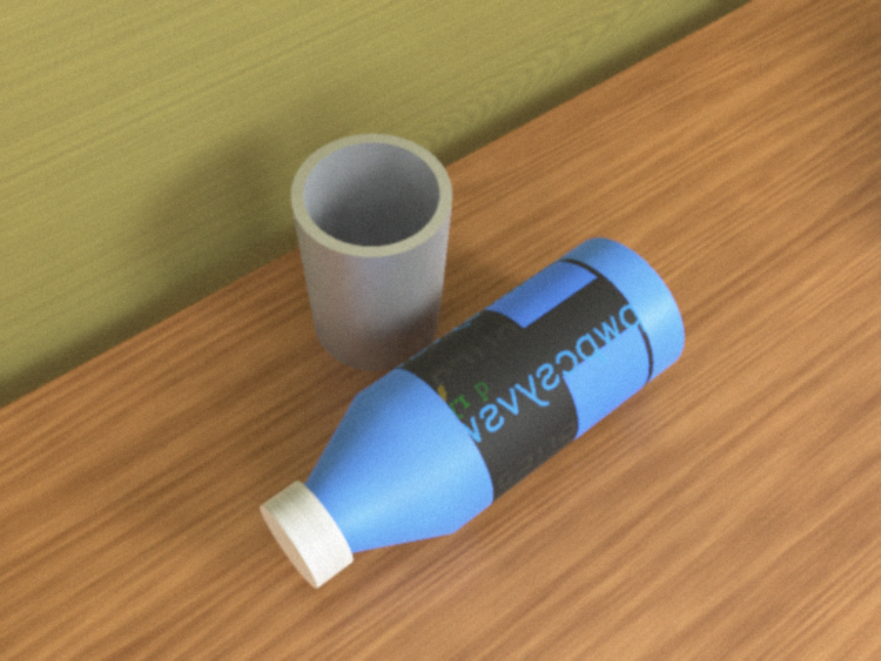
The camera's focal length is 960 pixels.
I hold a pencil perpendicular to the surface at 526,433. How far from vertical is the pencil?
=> 53 degrees
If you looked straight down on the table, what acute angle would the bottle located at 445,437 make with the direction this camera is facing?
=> 48 degrees
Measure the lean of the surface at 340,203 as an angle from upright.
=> 1 degree
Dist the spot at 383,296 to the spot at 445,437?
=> 5.5 centimeters
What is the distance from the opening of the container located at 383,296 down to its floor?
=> 7.0 centimeters
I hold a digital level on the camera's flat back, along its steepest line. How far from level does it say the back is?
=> 33 degrees
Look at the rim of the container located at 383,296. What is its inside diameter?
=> 4.3 centimeters
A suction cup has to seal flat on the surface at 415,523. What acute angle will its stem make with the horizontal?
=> 16 degrees
